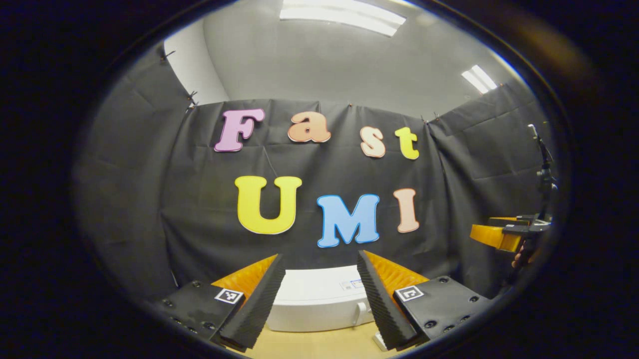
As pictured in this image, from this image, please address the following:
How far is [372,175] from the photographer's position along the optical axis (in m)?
0.911

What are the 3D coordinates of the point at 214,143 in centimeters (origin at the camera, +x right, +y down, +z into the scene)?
(-62.0, -26.1, 77.5)

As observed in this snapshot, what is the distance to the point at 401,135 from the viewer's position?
106.2 centimetres

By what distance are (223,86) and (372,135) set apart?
255.2 centimetres

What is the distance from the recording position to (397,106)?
2236mm

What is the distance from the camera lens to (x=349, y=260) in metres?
0.748

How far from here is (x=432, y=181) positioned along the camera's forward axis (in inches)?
36.71

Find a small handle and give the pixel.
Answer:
[359, 312]

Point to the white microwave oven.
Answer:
(319,307)

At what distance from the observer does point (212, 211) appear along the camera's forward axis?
666mm

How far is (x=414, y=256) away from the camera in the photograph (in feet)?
2.580

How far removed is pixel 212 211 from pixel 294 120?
0.763 meters

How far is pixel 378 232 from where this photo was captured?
0.817m

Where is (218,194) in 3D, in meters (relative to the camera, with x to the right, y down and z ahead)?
(-0.520, 0.068, 0.703)

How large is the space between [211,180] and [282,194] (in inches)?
15.97

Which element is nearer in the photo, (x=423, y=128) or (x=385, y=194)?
(x=385, y=194)

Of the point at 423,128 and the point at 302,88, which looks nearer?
the point at 423,128

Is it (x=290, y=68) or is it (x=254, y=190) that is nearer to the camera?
(x=254, y=190)

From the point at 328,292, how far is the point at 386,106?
2773mm
